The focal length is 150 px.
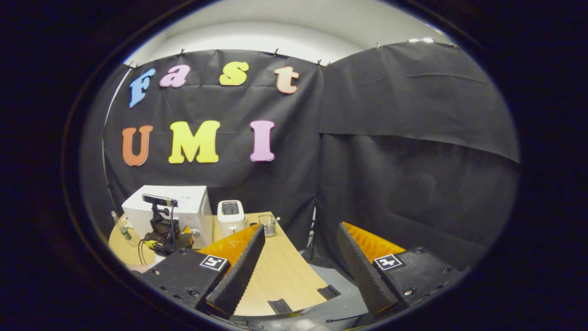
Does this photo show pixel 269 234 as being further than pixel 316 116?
No

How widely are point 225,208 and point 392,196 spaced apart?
2.762 ft

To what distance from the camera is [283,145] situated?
1.046m

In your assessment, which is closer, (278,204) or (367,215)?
(367,215)

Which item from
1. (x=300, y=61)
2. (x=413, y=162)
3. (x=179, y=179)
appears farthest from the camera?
(x=300, y=61)

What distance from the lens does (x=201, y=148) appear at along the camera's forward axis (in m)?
0.809

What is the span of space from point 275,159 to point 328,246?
98.9 cm

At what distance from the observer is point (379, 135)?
2.238ft

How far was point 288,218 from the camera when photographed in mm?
1195

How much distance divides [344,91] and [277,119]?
0.525 metres

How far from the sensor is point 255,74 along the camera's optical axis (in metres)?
0.838

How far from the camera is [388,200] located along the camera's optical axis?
25.74 inches

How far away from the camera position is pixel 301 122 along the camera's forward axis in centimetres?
106.6

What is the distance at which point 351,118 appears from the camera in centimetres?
82.9

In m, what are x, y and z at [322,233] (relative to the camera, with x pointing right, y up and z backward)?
(0.247, -0.674, -1.233)

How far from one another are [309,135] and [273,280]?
106.3 cm

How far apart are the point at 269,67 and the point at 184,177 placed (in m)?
1.097

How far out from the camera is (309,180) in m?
1.197

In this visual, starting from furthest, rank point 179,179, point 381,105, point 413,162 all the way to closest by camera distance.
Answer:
1. point 179,179
2. point 381,105
3. point 413,162

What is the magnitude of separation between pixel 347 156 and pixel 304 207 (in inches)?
24.23

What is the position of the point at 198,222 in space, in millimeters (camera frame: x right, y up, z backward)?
(-366, -226, -430)

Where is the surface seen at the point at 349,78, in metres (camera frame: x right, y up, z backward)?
(0.362, 0.694, -0.765)

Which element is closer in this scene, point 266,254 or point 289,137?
point 266,254
